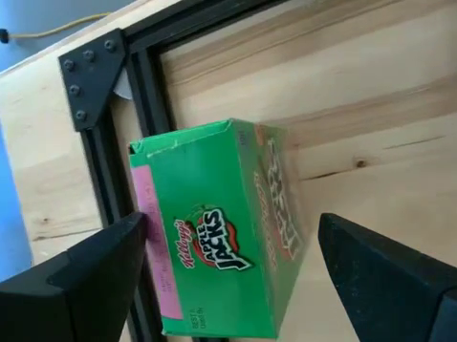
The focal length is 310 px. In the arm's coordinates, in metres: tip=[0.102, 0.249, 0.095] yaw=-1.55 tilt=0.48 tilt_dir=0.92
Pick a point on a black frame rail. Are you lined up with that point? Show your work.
Black frame rail: at (128, 48)
Spot straight below the gripper: (237, 228)
Offset right in the picture ~ -0.108 m
Offset up in the picture ~ 0.104 m
Picture right, in the arm's axes = (cos(yaw), sin(yaw)) = (cos(-1.55), sin(-1.55)) = (0.021, -1.000)
Picture up, in the arm's axes = (-sin(yaw), cos(yaw)) = (1.000, 0.021)
Move = offset right * picture right + offset up * picture up = -0.108 * (0.021, -1.000) + 0.104 * (1.000, 0.021) = (0.102, 0.110) m
Target = tip + move = (0.102, 0.249) + (0.102, 0.110) = (0.204, 0.359) m
Distance to move = sqrt(0.102**2 + 0.110**2) = 0.150 m
Lined up (within 0.02 m)? 0.150 >= 0.02, so no
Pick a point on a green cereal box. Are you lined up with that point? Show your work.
Green cereal box: at (216, 189)
Spot straight below the gripper: (237, 228)
Offset right in the picture ~ -0.002 m
Offset up in the picture ~ 0.015 m
Picture right, in the arm's axes = (cos(yaw), sin(yaw)) = (cos(-1.55), sin(-1.55)) = (0.021, -1.000)
Picture up, in the arm's axes = (-sin(yaw), cos(yaw)) = (1.000, 0.021)
Move = offset right * picture right + offset up * picture up = -0.002 * (0.021, -1.000) + 0.015 * (1.000, 0.021) = (0.015, 0.002) m
Target = tip + move = (0.102, 0.249) + (0.015, 0.002) = (0.117, 0.251) m
Distance to move = sqrt(0.015**2 + 0.002**2) = 0.015 m
Lined up (within 0.02 m)? 0.015 < 0.02, so yes
